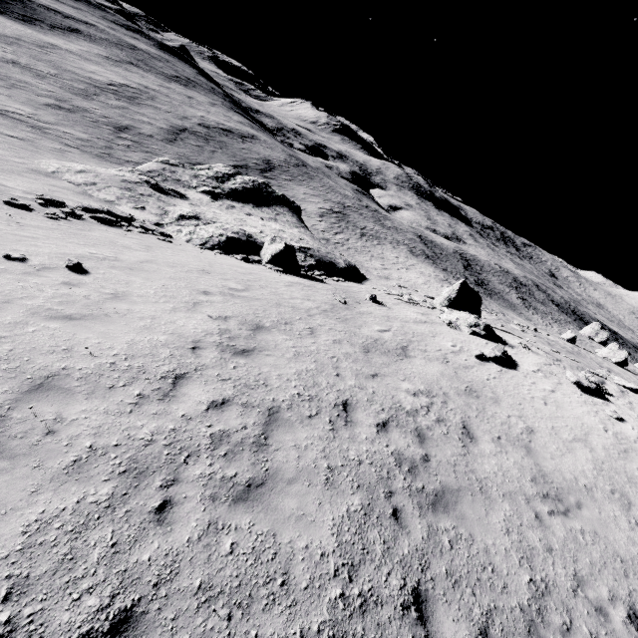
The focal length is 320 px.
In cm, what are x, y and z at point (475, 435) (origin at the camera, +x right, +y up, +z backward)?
(465, -346, -952)

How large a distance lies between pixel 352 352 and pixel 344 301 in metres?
5.65

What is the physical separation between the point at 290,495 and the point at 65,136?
47.9 metres

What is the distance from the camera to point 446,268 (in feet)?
235

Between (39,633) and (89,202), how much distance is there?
24106 millimetres

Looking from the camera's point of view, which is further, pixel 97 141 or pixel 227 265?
pixel 97 141

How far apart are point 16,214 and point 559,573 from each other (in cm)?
2065

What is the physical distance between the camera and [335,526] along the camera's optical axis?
5.40 meters

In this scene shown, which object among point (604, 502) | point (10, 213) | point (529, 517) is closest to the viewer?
point (529, 517)

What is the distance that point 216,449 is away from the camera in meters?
5.78

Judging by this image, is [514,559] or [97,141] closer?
[514,559]

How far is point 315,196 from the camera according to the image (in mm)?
69938

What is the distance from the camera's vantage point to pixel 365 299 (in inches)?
752

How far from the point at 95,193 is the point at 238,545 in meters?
27.3

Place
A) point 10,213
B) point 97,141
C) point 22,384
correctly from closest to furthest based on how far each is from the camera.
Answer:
point 22,384 → point 10,213 → point 97,141

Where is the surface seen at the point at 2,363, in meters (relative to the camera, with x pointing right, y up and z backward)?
(-5.53, -0.77, -5.57)

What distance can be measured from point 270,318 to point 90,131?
4848 centimetres

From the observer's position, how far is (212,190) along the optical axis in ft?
118

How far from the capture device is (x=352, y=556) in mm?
5090

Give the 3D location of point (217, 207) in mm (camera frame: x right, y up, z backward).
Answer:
(-10537, 11575, -33219)

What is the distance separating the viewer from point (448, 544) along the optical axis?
19.6 ft

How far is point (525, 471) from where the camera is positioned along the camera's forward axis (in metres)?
8.91

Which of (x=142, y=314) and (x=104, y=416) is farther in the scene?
(x=142, y=314)
